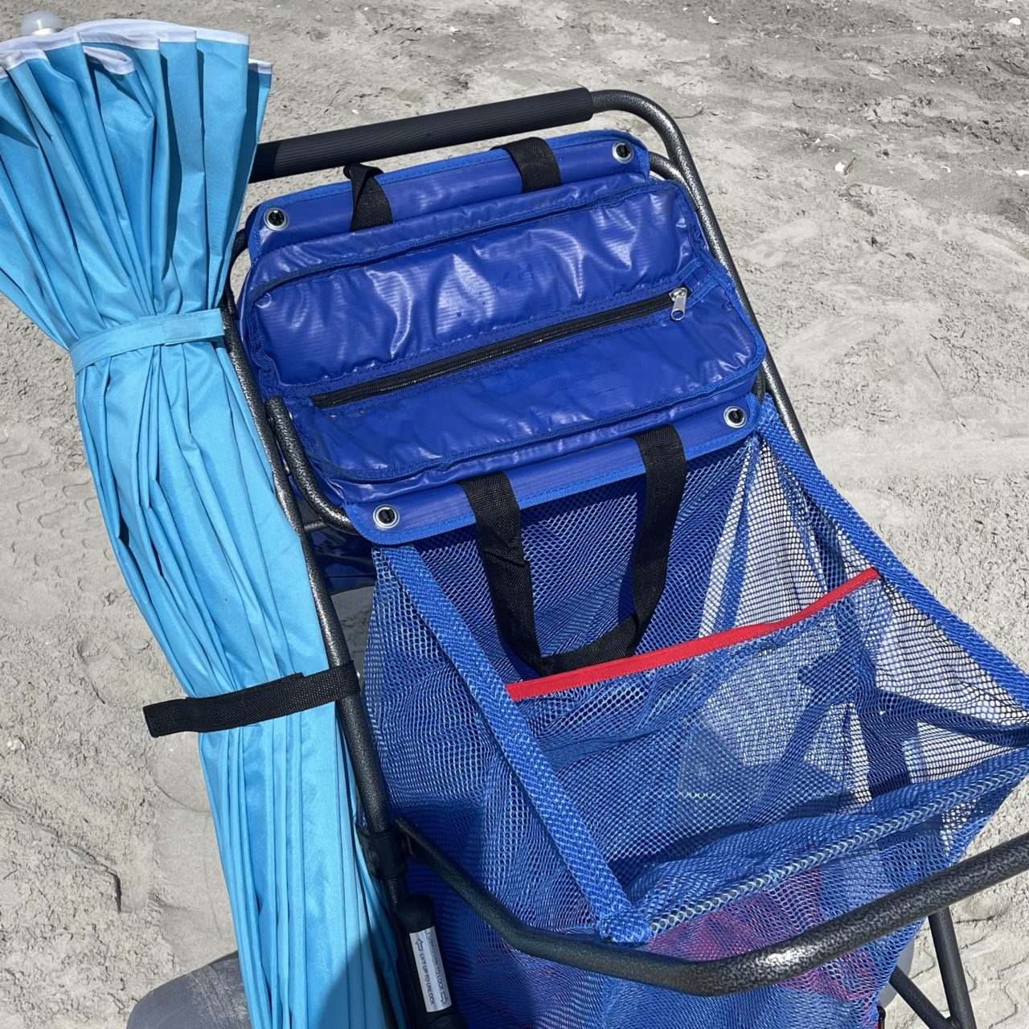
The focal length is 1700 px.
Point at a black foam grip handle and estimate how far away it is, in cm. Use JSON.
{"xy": [420, 133], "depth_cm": 135.0}
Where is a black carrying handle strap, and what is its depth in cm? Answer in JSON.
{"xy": [518, 567], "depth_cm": 132.7}
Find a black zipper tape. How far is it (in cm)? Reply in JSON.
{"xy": [506, 347], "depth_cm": 133.5}
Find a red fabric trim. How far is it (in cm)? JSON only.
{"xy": [680, 649], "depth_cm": 132.6}
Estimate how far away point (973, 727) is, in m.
1.192
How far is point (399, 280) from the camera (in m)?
1.314
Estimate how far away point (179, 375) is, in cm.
122.1
